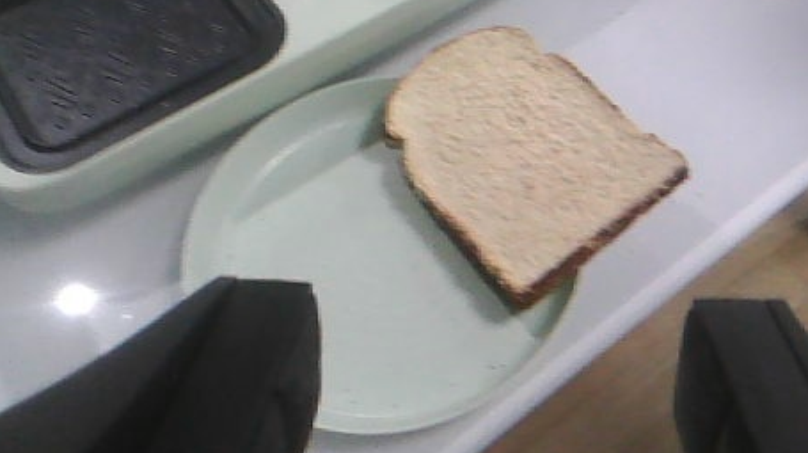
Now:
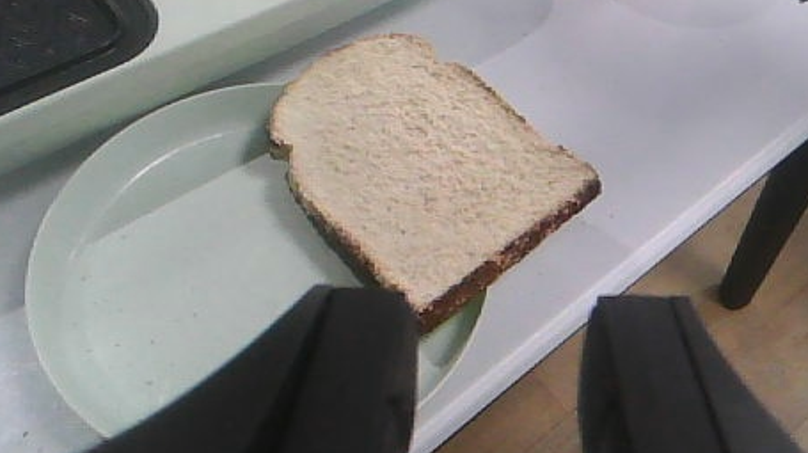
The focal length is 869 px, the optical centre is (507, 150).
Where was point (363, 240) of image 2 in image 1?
[468, 225]
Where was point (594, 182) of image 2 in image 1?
[682, 168]
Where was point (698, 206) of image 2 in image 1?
[785, 187]
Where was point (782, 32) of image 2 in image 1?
out of view
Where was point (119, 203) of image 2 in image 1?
[260, 188]
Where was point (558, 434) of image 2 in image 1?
[651, 356]
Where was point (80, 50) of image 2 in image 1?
[222, 57]
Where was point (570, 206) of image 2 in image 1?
[659, 192]
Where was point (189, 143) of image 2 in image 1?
[315, 131]
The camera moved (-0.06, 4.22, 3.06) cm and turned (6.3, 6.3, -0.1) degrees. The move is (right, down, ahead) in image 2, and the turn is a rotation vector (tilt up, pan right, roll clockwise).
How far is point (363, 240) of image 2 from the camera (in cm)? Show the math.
In image 1: (468, 225)
Lens distortion: small
Corrected for the turn = (468, 225) rotated by (-6.3, -6.3, 0.1) degrees = (370, 324)
Parallax in y = 324 - 240 = 84 px
Pixels from centre = 324 - 150 = 174 px
Depth = (focal length * move down - pixels from centre * move ahead) / parallax = (869 * 4.22 - 174 * 3.06) / 84 = (3667.18 - 532.44) / 84 = 3134.74 / 84 = 37.3 cm
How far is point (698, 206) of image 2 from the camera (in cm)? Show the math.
In image 1: (785, 187)
Lens distortion: small
Corrected for the turn = (785, 187) rotated by (-6.3, -6.3, 0.1) degrees = (685, 282)
Parallax in y = 282 - 206 = 76 px
Pixels from centre = 282 - 150 = 132 px
Depth = (focal length * move down - pixels from centre * move ahead) / parallax = (869 * 4.22 - 132 * 3.06) / 76 = (3667.18 - 403.92) / 76 = 3263.26 / 76 = 42.9 cm
